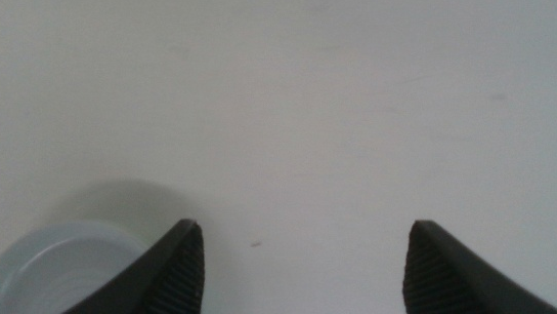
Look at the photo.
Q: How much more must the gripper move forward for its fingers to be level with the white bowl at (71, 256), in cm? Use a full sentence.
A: To be level with the white bowl at (71, 256), the gripper must still advance 20.9 cm.
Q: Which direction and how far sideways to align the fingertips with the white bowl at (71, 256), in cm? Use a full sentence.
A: To be in line with the white bowl at (71, 256), the fingertips should slide 17.2 cm to the left.
